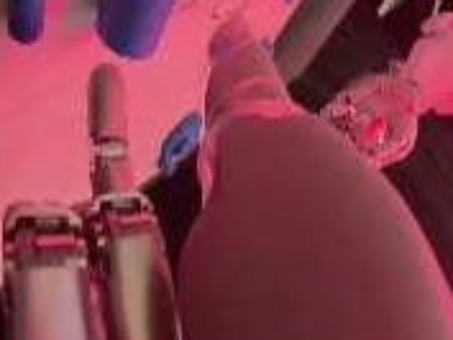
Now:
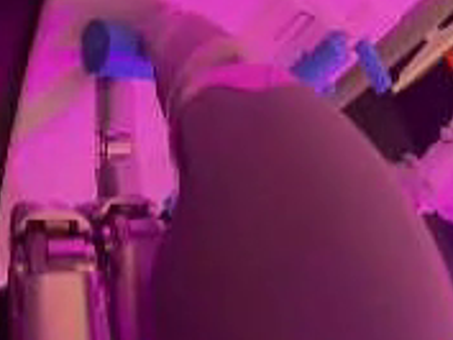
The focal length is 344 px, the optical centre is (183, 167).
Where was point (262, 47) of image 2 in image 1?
out of view
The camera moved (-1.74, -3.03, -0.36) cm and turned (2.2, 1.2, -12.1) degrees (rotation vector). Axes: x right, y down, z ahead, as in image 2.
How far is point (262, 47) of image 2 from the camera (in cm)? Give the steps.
In image 1: out of view, so can't triangulate
Estimated depth ~ 17.0 cm
